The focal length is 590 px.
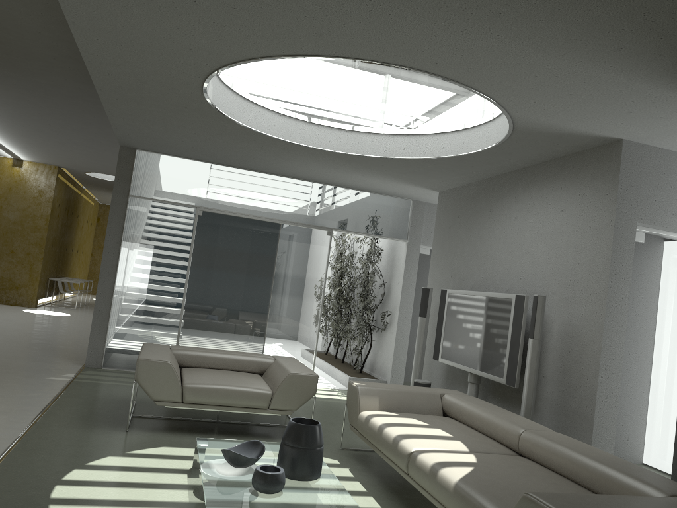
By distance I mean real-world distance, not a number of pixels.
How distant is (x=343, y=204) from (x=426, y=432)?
4.42m

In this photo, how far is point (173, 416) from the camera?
5.21 m

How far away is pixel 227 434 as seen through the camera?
4838 millimetres

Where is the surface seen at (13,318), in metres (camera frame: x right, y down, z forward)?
(-6.02, 1.19, 10.86)

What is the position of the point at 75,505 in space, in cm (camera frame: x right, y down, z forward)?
(-138, 132, 308)

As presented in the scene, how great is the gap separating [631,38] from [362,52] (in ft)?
4.67

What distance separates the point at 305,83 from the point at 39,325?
7.83 m

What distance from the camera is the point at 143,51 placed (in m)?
3.90

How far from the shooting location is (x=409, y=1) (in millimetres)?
2791

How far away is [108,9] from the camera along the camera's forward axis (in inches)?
131

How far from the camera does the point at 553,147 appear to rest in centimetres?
483

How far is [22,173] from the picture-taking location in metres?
13.3

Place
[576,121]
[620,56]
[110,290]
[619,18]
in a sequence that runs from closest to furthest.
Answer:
[619,18] → [620,56] → [576,121] → [110,290]

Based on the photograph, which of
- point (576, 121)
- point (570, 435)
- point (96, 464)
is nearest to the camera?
point (96, 464)

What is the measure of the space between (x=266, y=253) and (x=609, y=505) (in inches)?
224

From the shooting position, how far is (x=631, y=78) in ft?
10.9

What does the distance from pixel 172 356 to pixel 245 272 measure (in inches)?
98.3

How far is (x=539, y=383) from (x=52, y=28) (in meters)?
5.31

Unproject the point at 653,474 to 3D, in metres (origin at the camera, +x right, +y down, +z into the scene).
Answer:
(1.59, 1.12, 2.97)

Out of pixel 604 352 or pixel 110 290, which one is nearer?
pixel 604 352

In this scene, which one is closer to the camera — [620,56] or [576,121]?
[620,56]

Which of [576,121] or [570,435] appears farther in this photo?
[570,435]

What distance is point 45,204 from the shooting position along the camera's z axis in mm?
13447
